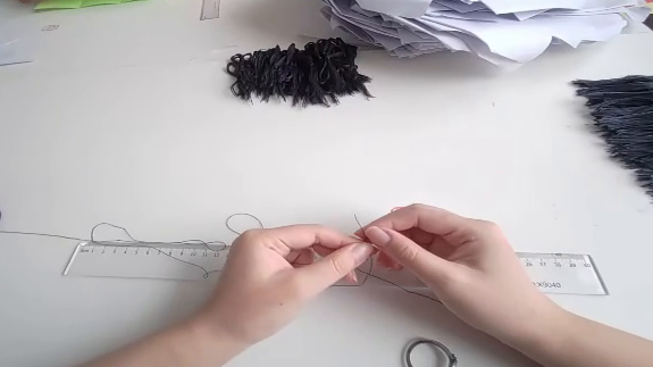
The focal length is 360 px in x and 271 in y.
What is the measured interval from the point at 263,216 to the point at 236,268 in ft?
0.319

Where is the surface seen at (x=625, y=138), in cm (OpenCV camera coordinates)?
(27.5, -5.7, 35.0)

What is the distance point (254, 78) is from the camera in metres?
0.414

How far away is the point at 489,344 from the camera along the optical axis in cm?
26.2

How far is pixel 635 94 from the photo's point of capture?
369mm

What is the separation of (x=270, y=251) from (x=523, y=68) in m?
0.394

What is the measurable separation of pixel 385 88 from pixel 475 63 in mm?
117

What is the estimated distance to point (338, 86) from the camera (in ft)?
1.275

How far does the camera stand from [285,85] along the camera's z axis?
40.4cm

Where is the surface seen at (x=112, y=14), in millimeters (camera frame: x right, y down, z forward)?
(-395, -412, 587)

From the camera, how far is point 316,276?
8.94 inches

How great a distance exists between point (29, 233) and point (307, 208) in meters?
0.265

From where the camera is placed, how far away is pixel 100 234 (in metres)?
0.324

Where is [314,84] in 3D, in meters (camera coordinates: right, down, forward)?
(-0.015, -0.150, 0.393)

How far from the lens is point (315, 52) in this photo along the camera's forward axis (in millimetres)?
409

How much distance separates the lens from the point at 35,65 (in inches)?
19.57

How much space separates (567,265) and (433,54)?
1.068 feet
